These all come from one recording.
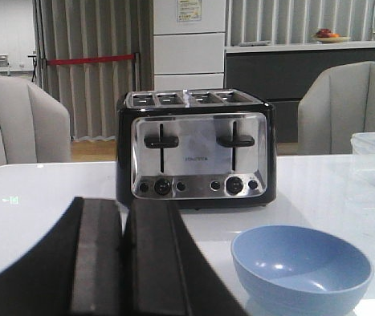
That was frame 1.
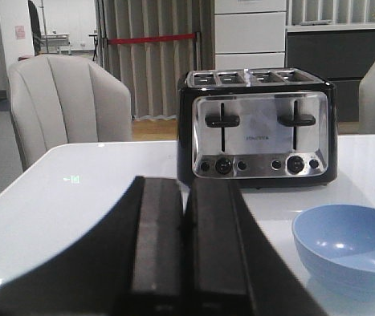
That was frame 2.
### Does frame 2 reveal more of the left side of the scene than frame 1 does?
Yes

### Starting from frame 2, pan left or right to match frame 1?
Right

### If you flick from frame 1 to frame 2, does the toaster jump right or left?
Right

